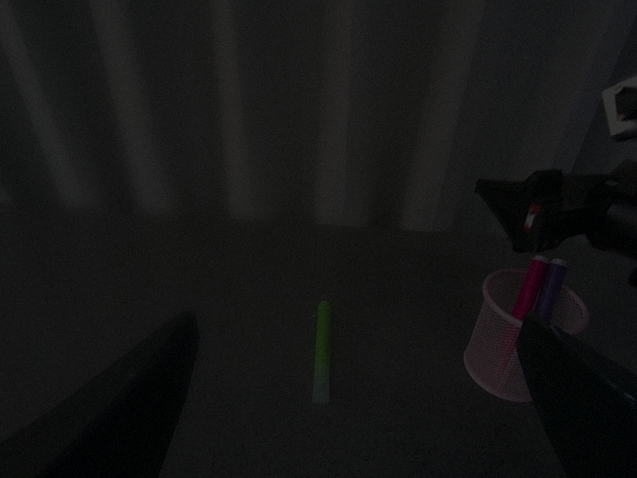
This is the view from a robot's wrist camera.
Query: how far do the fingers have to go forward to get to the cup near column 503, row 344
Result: 18.9 cm
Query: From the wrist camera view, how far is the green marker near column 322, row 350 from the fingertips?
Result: 32.9 cm
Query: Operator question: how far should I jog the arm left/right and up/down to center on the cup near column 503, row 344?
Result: Right: 16.0 cm / down: 18.9 cm
